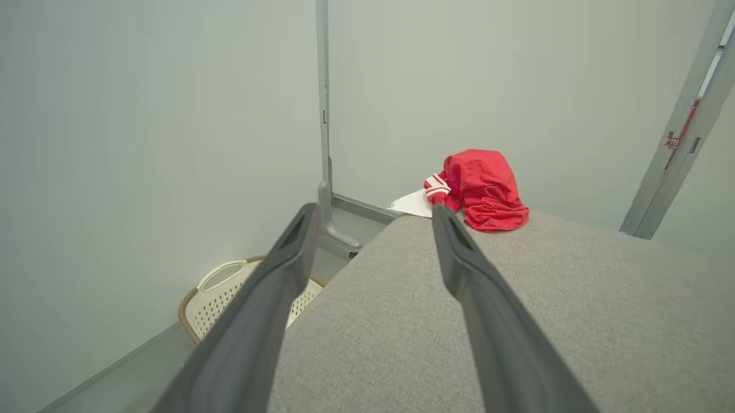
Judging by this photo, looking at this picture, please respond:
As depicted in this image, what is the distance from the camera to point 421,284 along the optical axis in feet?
1.108

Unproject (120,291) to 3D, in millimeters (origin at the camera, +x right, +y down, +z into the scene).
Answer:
(-433, 167, 479)

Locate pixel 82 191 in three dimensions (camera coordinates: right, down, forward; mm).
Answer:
(-419, -7, 398)

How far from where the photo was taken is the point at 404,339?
27.5cm

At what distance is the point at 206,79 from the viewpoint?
1.644ft

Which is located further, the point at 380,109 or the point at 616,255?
the point at 380,109

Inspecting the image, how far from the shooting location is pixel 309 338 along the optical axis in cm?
29.2

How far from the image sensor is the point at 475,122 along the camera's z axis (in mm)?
804

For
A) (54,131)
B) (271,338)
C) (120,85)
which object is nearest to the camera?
(271,338)

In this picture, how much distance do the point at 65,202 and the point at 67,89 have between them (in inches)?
6.25

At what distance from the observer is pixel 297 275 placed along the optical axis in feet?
0.268

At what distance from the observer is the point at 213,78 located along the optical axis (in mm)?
512

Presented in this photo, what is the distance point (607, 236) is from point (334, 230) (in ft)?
2.243

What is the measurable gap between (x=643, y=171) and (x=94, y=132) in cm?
107.9

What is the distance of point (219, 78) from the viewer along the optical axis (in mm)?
521

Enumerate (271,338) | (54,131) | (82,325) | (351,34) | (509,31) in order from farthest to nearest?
(351,34)
(509,31)
(82,325)
(54,131)
(271,338)

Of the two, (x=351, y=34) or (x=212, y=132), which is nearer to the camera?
(x=212, y=132)

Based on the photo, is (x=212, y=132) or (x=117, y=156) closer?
(x=117, y=156)

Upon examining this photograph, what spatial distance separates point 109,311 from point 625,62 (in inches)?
44.92

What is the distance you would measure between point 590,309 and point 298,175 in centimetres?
66.8

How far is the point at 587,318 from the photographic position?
0.285 m

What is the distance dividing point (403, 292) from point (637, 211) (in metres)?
0.719

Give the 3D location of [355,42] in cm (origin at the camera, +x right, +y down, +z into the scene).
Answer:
(-3.3, -50.3, 90.3)
